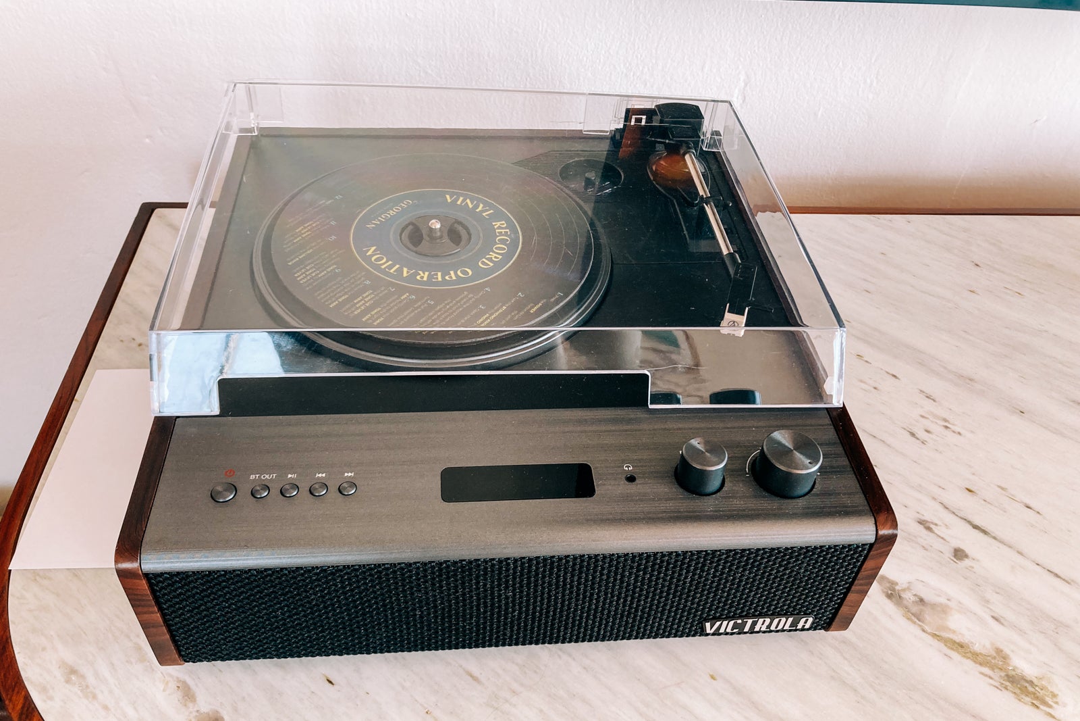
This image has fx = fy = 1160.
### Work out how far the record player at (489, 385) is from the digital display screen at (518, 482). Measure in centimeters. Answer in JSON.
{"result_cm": 5.6}

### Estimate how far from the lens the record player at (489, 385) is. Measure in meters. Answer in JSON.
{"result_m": 0.606}

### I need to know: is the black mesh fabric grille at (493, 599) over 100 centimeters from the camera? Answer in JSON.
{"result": false}

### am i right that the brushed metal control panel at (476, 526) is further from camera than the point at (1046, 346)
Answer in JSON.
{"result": false}

